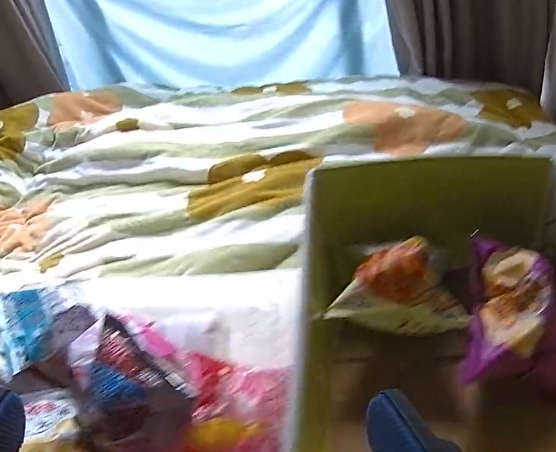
Q1. What is the depth value of the spot at pixel [544, 102]?
A1. 122.9 centimeters

Q2. distance from camera to the spot at pixel [511, 215]?
A2. 39.6 centimeters

Q3. Quick one: depth of the spot at pixel [211, 5]?
A3. 140.8 centimeters

Q4. Along the viewing direction, how far away is the spot at pixel [180, 299]?
A4. 46.5 centimeters

Q5. From where the camera sits, does the spot at pixel [107, 127] lie nearer than the spot at pixel [389, 37]? True or false?
A5. true

Q6. Guess how far the spot at pixel [39, 355] is from the lens.
A6. 34.7 centimeters

